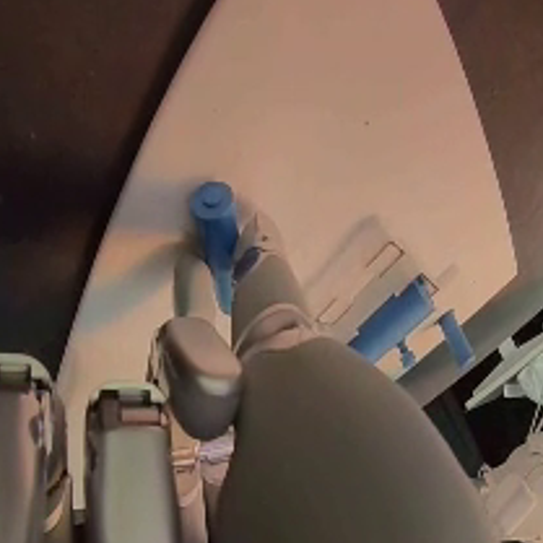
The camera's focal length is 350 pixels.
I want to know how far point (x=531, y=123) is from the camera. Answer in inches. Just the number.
6.7

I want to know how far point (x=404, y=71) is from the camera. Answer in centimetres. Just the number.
11.7

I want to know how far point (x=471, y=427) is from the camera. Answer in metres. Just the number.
2.048

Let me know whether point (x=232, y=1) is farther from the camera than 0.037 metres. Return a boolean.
true

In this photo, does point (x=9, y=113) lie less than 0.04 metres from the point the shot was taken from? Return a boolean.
false

